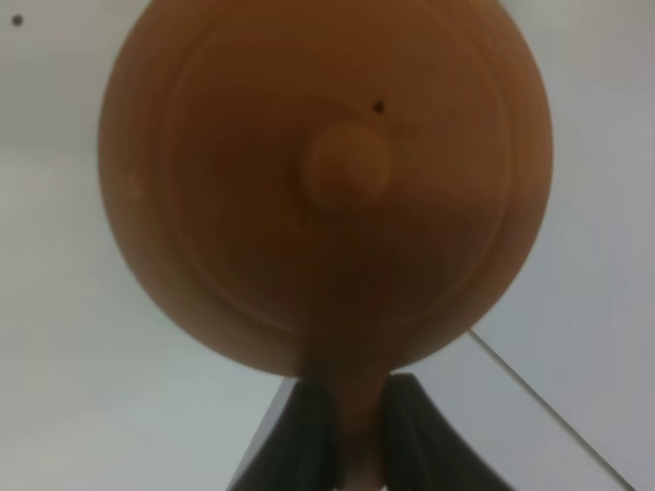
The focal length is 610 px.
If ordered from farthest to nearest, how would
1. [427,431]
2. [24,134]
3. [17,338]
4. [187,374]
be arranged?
1. [187,374]
2. [17,338]
3. [24,134]
4. [427,431]

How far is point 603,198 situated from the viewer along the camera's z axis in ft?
0.954

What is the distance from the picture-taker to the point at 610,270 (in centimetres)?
31.2

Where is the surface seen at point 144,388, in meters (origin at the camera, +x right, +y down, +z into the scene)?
(-0.095, 0.073, 0.328)

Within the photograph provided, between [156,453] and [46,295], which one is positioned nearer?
[46,295]

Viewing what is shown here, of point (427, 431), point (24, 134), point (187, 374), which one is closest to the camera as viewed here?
point (427, 431)

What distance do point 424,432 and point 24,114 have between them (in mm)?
149

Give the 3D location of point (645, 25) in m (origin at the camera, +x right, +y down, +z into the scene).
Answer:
(0.129, -0.091, 0.251)

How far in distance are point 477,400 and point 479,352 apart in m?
0.041

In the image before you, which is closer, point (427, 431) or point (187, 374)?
point (427, 431)

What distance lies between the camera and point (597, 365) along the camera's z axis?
1.130 ft

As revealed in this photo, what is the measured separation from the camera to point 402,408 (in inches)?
3.93

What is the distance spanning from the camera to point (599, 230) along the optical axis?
300mm

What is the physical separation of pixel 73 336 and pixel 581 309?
0.249 m

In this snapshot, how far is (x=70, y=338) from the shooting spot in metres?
0.262

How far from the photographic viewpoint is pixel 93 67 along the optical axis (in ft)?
0.601

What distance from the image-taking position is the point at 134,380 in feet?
1.039

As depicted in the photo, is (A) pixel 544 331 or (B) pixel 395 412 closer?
(B) pixel 395 412

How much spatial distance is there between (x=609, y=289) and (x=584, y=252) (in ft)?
0.092

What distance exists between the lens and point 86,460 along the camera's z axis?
34.0cm

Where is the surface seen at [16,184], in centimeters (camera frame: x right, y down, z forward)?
(-9.6, -2.0, 19.4)

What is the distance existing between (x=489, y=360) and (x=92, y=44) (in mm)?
266
